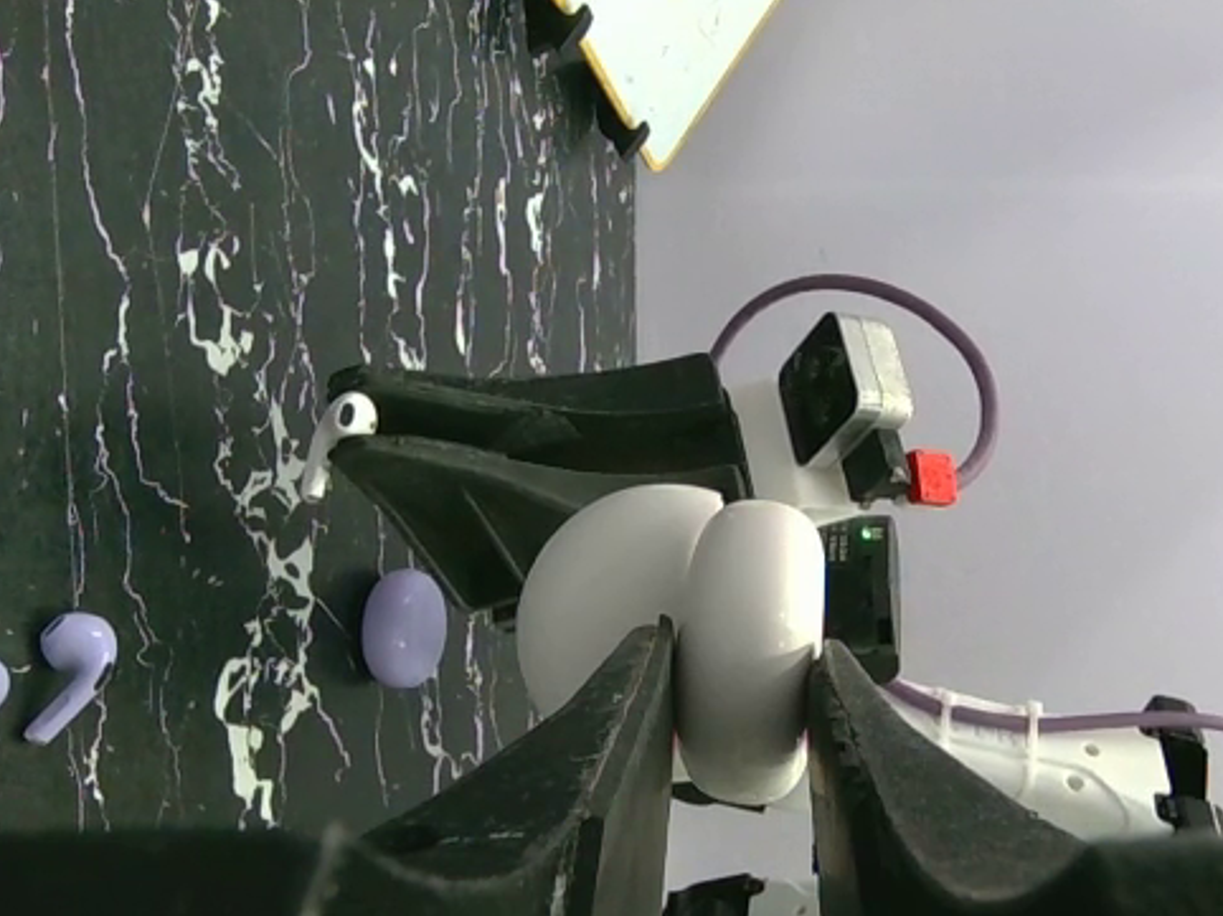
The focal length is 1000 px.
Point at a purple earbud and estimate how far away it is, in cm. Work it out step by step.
Location: (77, 643)
Edge pixels: (66, 723), (84, 613)
Size in pixels = √((84 − 66)² + (723 − 613)²) = 111 px
True size ≈ 2.8 cm
Distance = focal length × true size / size in pixels = 1000 × 2.8 / 111 = 25.2 cm
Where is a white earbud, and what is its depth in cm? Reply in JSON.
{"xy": [353, 414], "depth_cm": 27.1}
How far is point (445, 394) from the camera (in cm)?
29.3
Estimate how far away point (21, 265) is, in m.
0.240
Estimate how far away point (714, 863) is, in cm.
92.2
